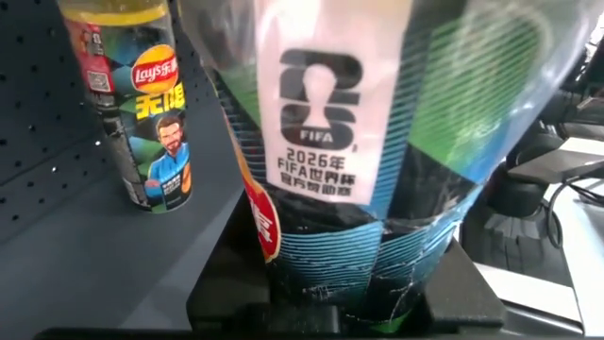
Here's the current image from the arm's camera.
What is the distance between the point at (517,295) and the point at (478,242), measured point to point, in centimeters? Approx. 8.0 cm
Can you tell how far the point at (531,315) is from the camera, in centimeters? Approx. 35.9 cm
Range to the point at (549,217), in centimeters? Approx. 46.8 cm
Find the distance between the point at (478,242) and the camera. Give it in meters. Approx. 0.434 m
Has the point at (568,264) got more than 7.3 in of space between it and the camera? Yes
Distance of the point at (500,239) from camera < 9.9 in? No
